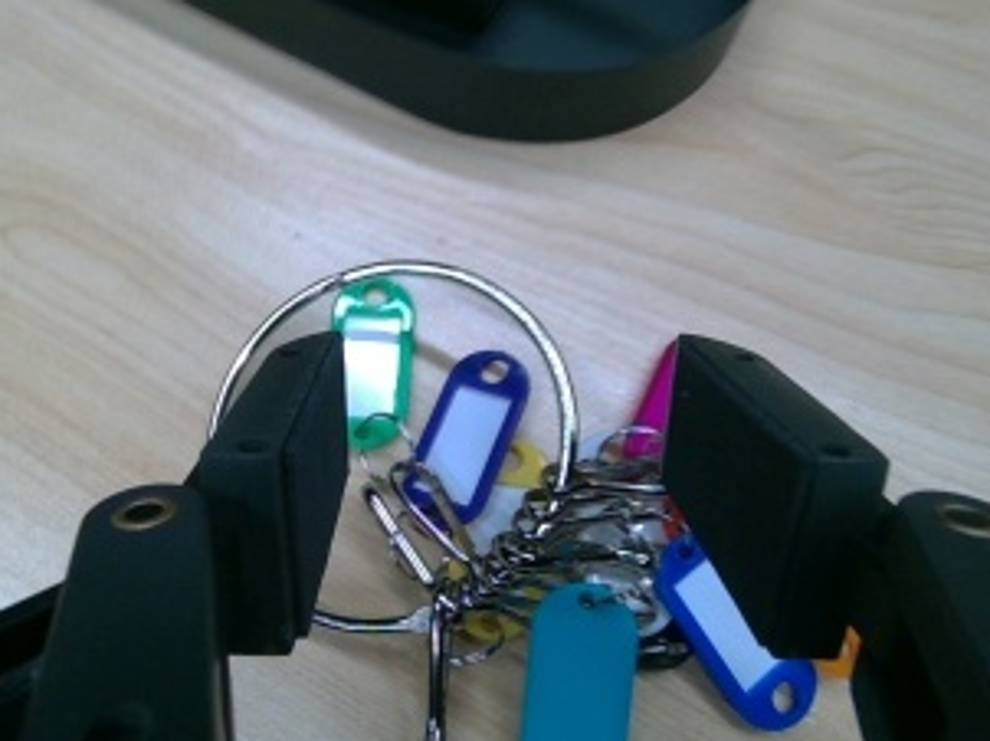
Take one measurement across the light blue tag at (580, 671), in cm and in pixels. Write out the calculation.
Physical span ~ 2.1 cm
Opposite edges: (530, 667), (634, 677)
Span in the image = sqrt((634 - 530)**2 + (677 - 667)**2) = 104 px
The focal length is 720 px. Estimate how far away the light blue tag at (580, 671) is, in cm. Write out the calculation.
Distance = focal length * physical span / span in the image = 720 * 2.1 / 104 = 14.5 cm
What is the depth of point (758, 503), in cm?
7.8
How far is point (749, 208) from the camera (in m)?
0.210
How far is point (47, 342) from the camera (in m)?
0.185
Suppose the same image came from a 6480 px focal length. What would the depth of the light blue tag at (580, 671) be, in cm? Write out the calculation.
Distance = focal length * physical span / span in the image = 6480 * 2.1 / 104 = 130.8 cm
